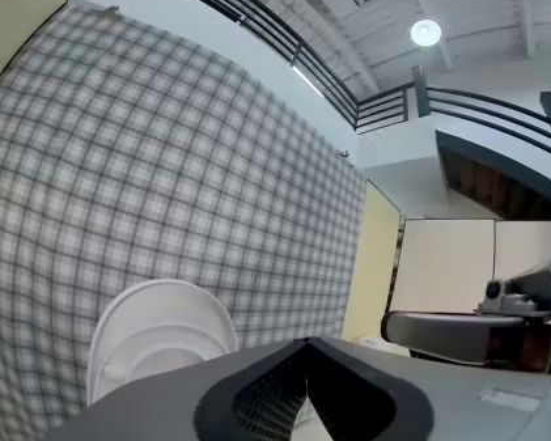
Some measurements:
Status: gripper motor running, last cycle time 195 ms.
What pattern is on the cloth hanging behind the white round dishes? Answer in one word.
Plaid
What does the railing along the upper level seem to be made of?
Dark painted metal
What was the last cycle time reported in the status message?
The last cycle time was 195 ms.
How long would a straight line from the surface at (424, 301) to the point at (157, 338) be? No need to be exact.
185 cm.
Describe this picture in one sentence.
A wide-angle view from a gripper shows white round dishes on a grey surface in front of a plaid cloth, with a black-railed upper level and a bright ceiling light above.
